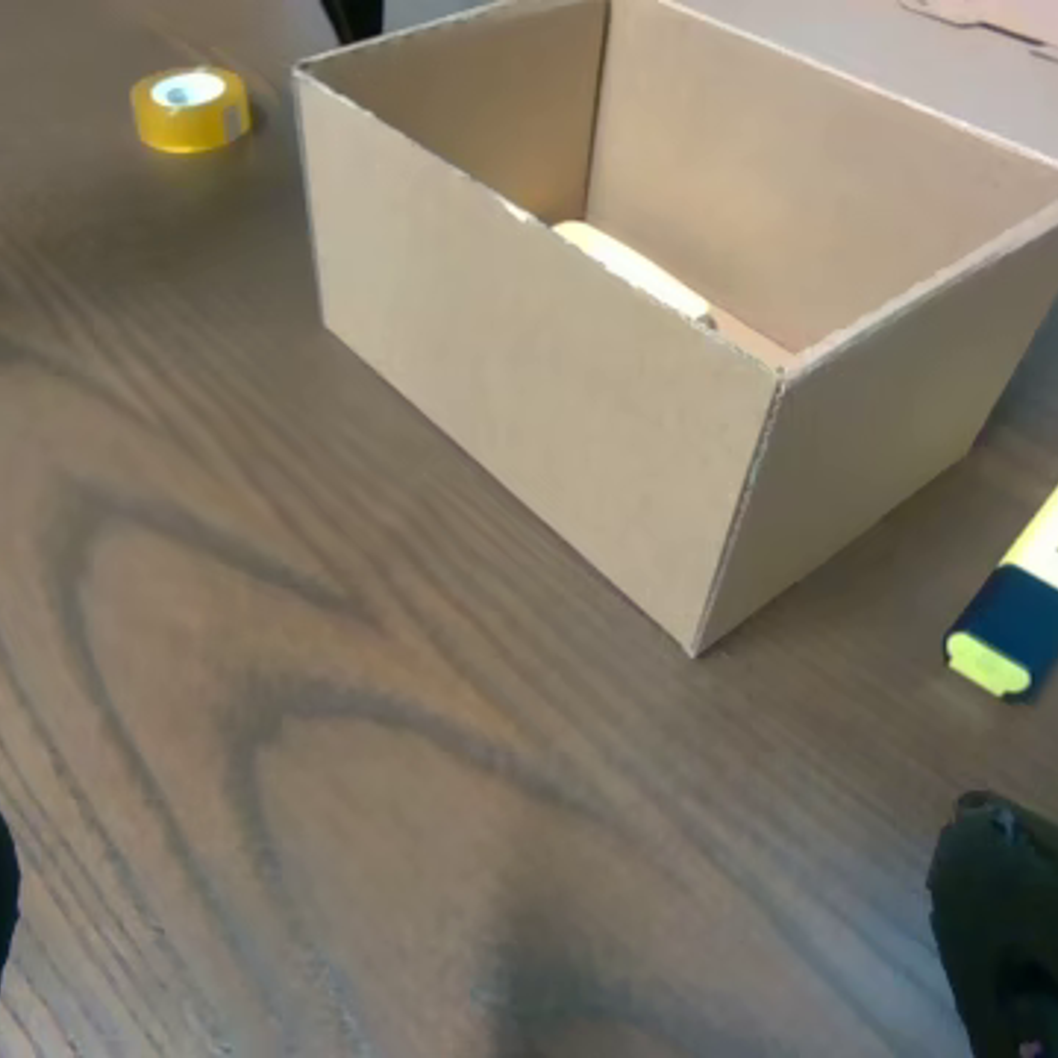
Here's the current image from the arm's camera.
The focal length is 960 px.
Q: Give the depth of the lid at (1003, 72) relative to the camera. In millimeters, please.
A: 319mm
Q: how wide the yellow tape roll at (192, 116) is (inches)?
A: 2.2in
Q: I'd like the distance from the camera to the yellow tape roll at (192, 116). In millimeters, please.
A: 448mm
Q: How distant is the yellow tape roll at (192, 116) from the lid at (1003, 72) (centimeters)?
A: 33.8cm
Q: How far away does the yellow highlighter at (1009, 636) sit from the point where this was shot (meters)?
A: 0.253m
